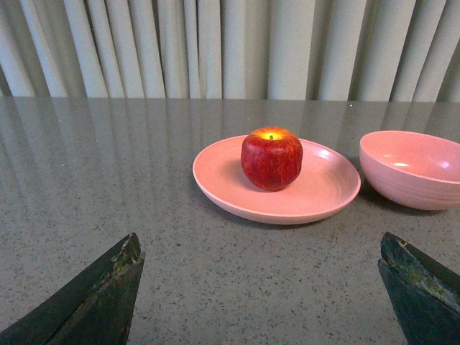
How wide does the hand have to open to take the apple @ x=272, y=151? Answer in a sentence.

It measures about 6.7 centimeters.

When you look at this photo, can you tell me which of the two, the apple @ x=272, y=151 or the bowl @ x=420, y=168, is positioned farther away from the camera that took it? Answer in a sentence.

It's the bowl.

